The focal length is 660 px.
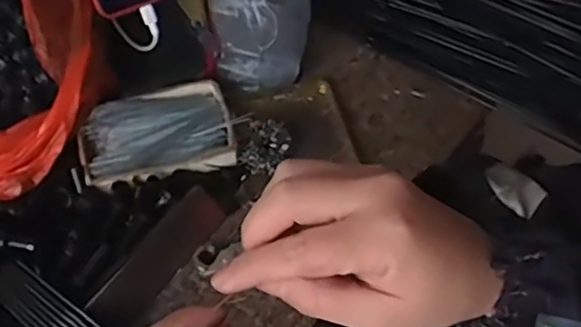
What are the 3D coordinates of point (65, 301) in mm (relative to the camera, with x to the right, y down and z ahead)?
(-164, 100, 476)

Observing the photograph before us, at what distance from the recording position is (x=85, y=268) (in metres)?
0.49

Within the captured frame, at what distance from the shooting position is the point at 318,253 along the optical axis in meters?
0.26

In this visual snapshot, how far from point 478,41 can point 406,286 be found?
42.2 cm

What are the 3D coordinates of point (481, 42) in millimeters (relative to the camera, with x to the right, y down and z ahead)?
(181, -115, 629)

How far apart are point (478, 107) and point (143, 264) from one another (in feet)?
1.07

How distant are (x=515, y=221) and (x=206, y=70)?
0.36 meters

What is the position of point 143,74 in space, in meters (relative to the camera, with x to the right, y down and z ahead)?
(-0.131, -0.079, 0.582)

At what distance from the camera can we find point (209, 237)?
0.54m

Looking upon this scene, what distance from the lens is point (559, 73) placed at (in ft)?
1.97

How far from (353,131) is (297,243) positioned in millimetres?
340

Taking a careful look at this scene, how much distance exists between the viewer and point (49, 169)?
51.5cm

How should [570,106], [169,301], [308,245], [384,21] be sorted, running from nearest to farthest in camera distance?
[308,245] < [169,301] < [570,106] < [384,21]

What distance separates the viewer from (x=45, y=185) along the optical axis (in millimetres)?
527

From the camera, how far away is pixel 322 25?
65.8cm

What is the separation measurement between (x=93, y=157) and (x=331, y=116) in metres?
0.21

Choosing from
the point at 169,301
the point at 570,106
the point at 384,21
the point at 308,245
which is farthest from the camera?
the point at 384,21

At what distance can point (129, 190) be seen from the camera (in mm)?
534

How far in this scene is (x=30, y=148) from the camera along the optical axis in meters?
0.50

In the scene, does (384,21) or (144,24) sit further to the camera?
(384,21)

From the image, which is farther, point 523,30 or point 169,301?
point 523,30

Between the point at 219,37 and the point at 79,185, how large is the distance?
0.596 feet

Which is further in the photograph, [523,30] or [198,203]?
[523,30]
